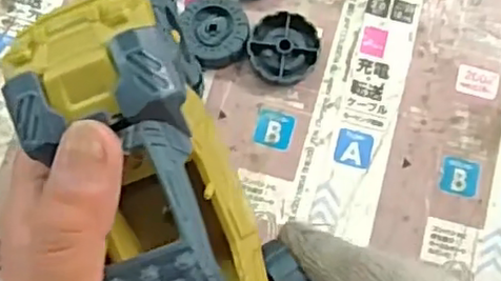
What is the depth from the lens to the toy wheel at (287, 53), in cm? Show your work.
Edge pixels: (283, 11), (283, 86)
Actual size across the line of sight ≈ 4.2 cm
Size in pixels = 86 - 11 = 75 px
Focal length ≈ 680 px
Distance = focal length * actual size / size in pixels = 680 * 4.2 / 75 = 38.1 cm
